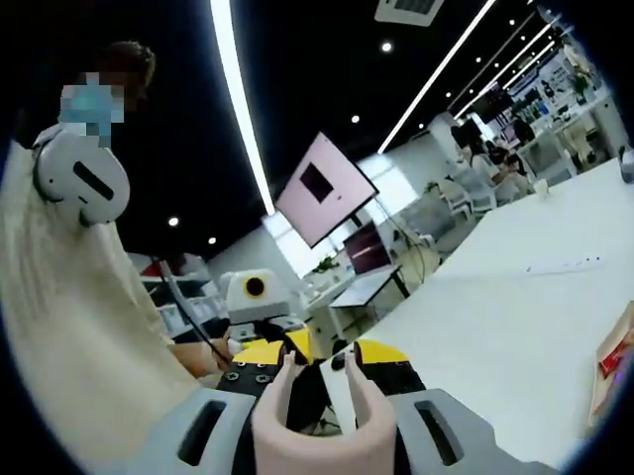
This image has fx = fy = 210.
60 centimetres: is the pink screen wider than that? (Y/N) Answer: N
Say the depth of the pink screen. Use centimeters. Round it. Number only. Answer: 95
